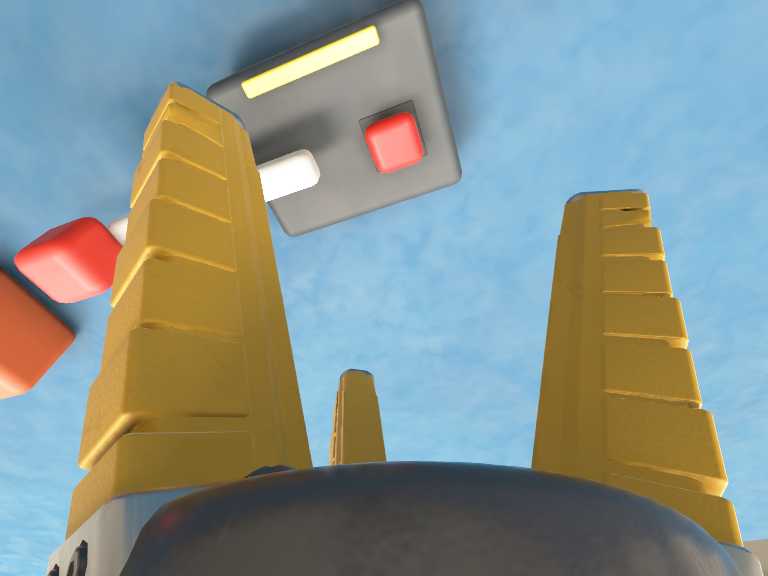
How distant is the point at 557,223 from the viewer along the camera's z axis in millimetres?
363

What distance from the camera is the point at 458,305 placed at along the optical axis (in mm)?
425

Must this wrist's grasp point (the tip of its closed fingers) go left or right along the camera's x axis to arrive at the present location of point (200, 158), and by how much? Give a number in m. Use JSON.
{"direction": "left", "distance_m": 0.040}

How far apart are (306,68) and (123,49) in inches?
6.08

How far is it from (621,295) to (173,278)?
86 millimetres

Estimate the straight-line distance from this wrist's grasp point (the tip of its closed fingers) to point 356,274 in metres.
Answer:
0.265

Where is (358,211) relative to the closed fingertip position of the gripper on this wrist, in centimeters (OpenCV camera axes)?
(-2.2, -4.9, 15.9)

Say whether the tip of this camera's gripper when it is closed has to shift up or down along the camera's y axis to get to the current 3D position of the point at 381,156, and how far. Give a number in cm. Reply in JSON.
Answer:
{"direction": "up", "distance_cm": 7.6}

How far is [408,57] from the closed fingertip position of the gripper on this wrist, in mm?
163

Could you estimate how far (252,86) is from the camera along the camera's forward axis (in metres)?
0.236

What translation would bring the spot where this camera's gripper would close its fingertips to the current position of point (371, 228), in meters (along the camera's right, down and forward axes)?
(-0.014, -0.047, 0.230)

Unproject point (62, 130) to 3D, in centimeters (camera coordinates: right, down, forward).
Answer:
(-26.3, -12.9, 30.8)

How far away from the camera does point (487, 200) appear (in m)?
0.348

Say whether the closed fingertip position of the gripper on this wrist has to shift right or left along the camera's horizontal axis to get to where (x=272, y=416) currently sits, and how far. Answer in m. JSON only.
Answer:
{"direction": "left", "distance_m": 0.018}

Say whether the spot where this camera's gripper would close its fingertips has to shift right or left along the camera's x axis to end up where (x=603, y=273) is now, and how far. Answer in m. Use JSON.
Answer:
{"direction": "right", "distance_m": 0.049}

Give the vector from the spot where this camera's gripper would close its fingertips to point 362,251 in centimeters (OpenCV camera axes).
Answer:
(-2.4, -2.7, 24.6)

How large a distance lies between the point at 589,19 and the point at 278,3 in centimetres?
21.7

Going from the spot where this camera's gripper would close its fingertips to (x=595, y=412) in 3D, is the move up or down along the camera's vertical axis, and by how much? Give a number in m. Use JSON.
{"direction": "down", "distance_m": 0.032}

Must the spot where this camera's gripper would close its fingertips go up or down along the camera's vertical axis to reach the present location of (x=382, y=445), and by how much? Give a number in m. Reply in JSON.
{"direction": "down", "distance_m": 0.061}

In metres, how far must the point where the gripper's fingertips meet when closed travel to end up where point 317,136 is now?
0.163
